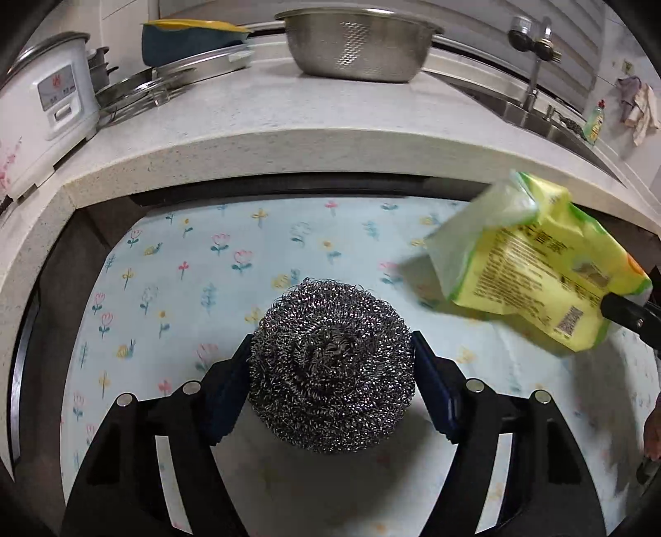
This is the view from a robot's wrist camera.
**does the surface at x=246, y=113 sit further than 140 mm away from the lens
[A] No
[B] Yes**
B

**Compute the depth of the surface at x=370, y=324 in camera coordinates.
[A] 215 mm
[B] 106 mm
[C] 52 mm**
B

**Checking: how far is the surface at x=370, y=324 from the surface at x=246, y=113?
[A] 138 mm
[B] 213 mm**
B

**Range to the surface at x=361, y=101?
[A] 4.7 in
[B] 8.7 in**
B

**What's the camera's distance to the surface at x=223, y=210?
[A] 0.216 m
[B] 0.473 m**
A

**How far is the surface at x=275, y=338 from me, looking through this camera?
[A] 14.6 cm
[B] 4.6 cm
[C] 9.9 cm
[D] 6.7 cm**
C

